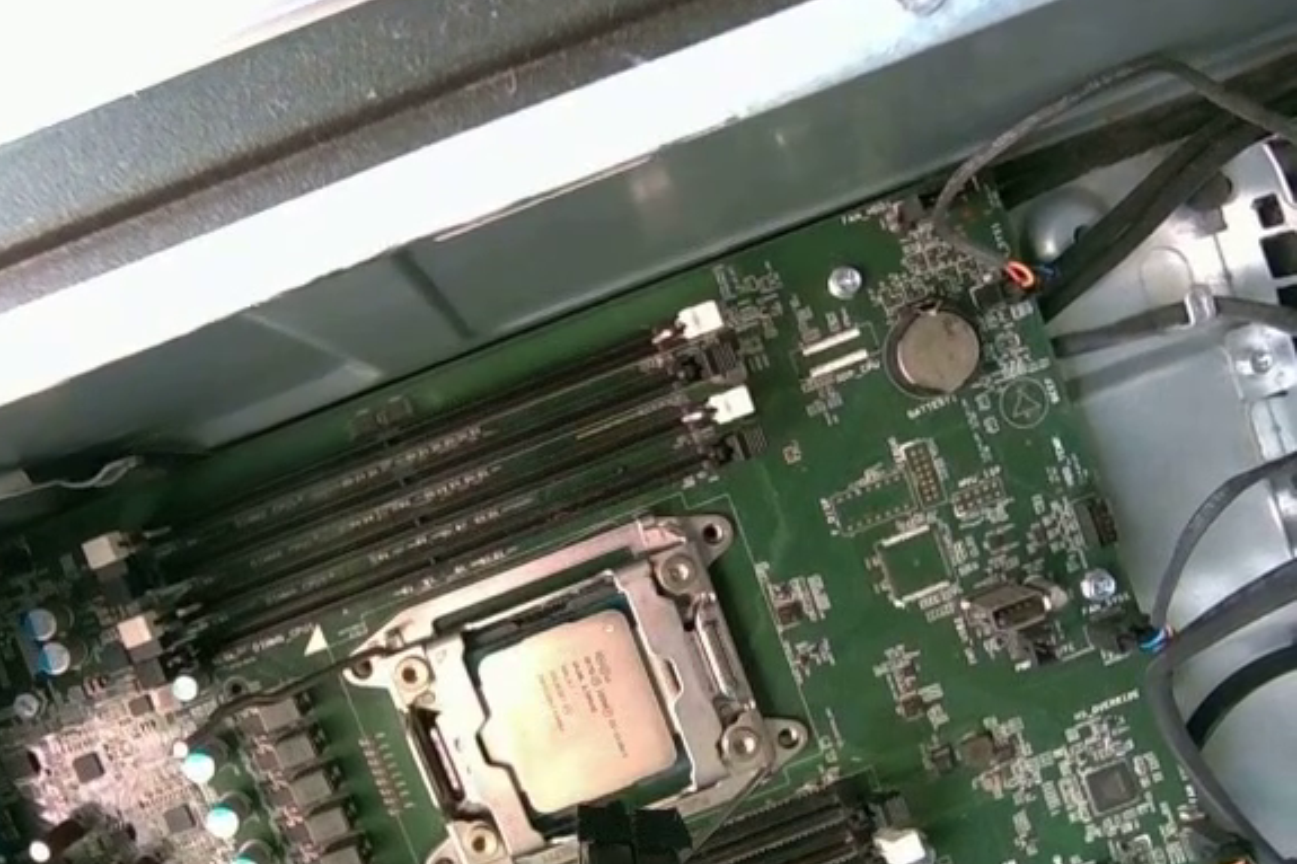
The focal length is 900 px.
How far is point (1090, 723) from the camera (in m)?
0.229
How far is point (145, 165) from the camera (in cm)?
6.9
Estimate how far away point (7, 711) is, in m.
0.223
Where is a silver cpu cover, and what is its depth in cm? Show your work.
Position in the image: (546, 691)
Endpoints: (418, 759), (731, 641)
Size in pixels = sqrt((731 - 418)^2 + (759 - 641)^2) = 335 px
Physical size: about 8.2 cm
Depth = focal length * physical size / size in pixels = 900 * 8.2 / 335 = 22.0 cm
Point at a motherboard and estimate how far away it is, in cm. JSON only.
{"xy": [747, 549], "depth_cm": 22.4}
